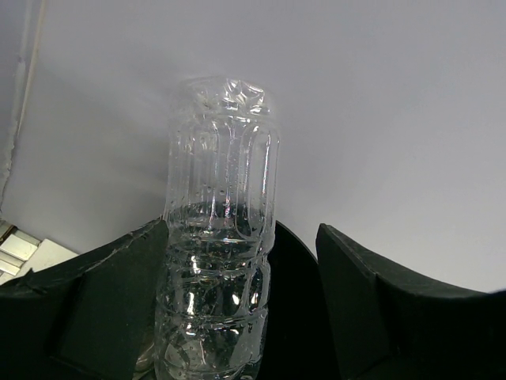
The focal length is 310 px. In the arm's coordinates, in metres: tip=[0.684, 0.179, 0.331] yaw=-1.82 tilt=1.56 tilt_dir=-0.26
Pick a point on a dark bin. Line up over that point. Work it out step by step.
Dark bin: at (296, 309)
Going straight down, the gripper lands at: (223, 239)
Offset right in the image ≈ 0.115 m
Offset up in the image ≈ 0.005 m, ignoring height (the point only appears below the landing spot because of the viewpoint)
Image right, in the arm's axes = (cos(yaw), sin(yaw)) = (cos(-1.82), sin(-1.82)) = (-0.247, -0.969)
Image up, in the arm's axes = (-sin(yaw), cos(yaw)) = (0.969, -0.247)
Move = offset right * image right + offset up * image up = 0.115 * (-0.247, -0.969) + 0.005 * (0.969, -0.247) = (-0.024, -0.113) m
New position = tip + move = (0.684, 0.179) + (-0.024, -0.113) = (0.660, 0.066) m
Length of the move = sqrt((-0.024)^2 + (-0.113)^2) = 0.116 m
Lined up already (within 0.02 m)? 0.116 >= 0.02, so no
